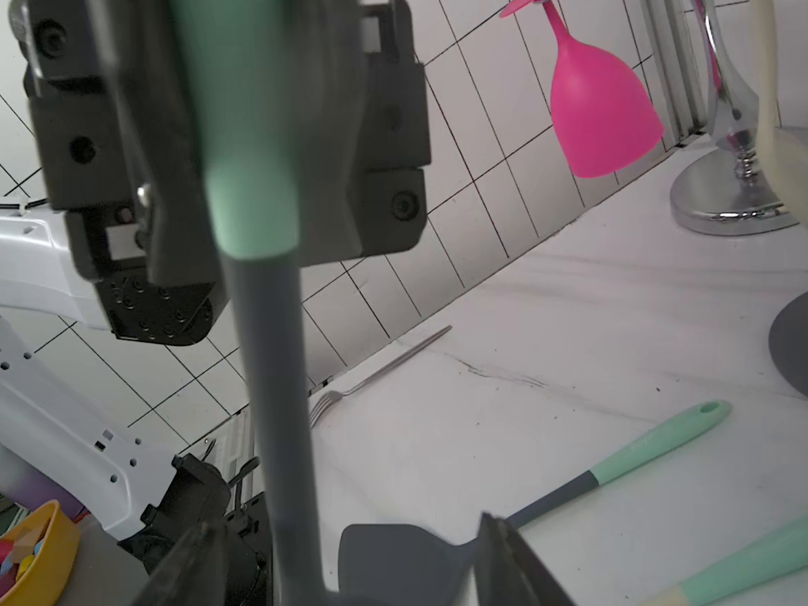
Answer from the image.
| Vertical end effector aim correction toward the cream spatula at <769, 84> (wrist cam) | Up. |
| left or right from the fingertips to the cream spatula at <769, 84> | Right. |
| remaining stroke from the jaw tips to the cream spatula at <769, 84> | 0.210 m. |
